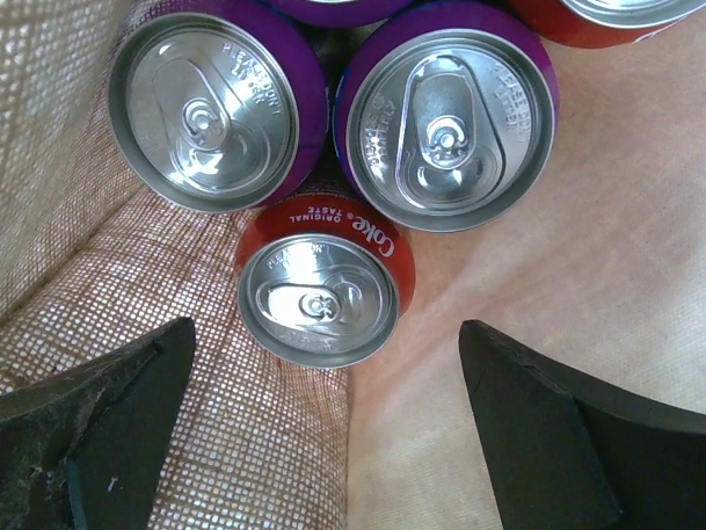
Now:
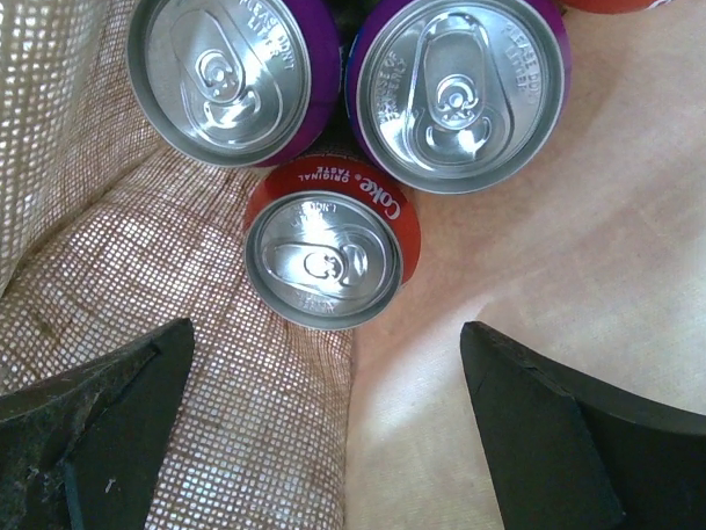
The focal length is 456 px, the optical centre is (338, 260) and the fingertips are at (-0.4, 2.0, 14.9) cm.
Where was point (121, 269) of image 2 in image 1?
[108, 304]
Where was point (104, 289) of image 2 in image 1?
[91, 327]
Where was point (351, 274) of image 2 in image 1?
[348, 312]
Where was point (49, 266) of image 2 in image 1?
[25, 317]
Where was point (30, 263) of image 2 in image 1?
[6, 321]
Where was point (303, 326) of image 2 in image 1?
[297, 363]
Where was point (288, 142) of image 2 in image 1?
[278, 185]
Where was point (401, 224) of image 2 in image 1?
[395, 261]
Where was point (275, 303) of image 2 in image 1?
[269, 341]
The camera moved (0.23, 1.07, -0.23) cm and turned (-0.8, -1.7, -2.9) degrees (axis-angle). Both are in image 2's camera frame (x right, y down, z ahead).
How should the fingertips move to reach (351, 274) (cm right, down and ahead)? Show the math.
Same point in image 1: (348, 312)
Lens distortion: small
Without the rotation = (348, 312) rotated by (0.8, 1.7, 2.9) degrees = (359, 306)
Disparity in y = 306 - 274 = 32 px
Pixels from centre = 306 - 260 = 46 px
Depth = (focal length × move down - pixels from centre × move ahead) / disparity = (456 × 1.07 - 46 × (-0.23)) / 32 = (487.92 - (-10.58)) / 32 = 498.5 / 32 = 15.6 cm
Right of the camera = (x - centre x) × depth / focal length = (351 - 338) × 15.6 / 456 = 0.4 cm
Down from the camera = (y - centre y) × depth / focal length = (274 - 260) × 15.6 / 456 = 0.5 cm
From the fingertips = (right, down, depth) - fingertips = (0.4, 0.5, 15.6) - (-0.4, 2.0, 14.9) = (0.8, -1.5, 0.7) cm
Would closing now pinch that exact spot? no
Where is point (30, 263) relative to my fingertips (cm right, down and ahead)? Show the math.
Same point in image 1: (6, 321)
Lens distortion: small
Without the rotation = (6, 321) rotated by (0.8, 1.7, 2.9) degrees = (24, 297)
Disparity in y = 297 - 263 = 34 px
Pixels from centre = 297 - 260 = 37 px
Depth = (focal length × move down - pixels from centre × move ahead) / disparity = (456 × 1.07 - 37 × (-0.23)) / 34 = (487.92 - (-8.51)) / 34 = 496.43 / 34 = 14.6 cm
Right of the camera = (x - centre x) × depth / focal length = (30 - 338) × 14.6 / 456 = -9.9 cm
Down from the camera = (y - centre y) × depth / focal length = (263 - 260) × 14.6 / 456 = 0.1 cm
From the fingertips = (right, down, depth) - fingertips = (-9.9, 0.1, 14.6) - (-0.4, 2.0, 14.9) = (-9.5, -1.9, -0.3) cm
Would closing now pinch that exact spot? no
